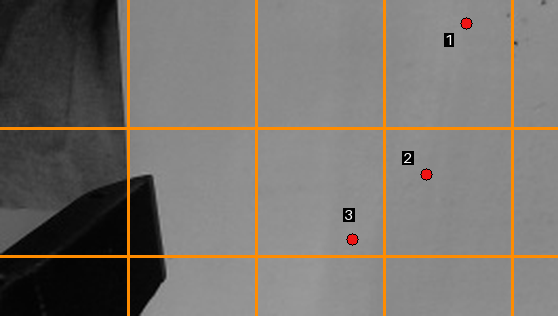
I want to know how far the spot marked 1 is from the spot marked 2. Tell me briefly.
The distance of the spot marked 1 from the spot marked 2 is about 73 millimetres.
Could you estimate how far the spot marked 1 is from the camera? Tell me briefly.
The camera sees the spot marked 1 at a depth of 202 millimetres.
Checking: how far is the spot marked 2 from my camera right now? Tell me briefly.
The camera sees the spot marked 2 at a depth of 216 millimetres.
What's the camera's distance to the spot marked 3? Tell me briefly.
Relative to the camera, the spot marked 3 sits at a depth of 228 millimetres.
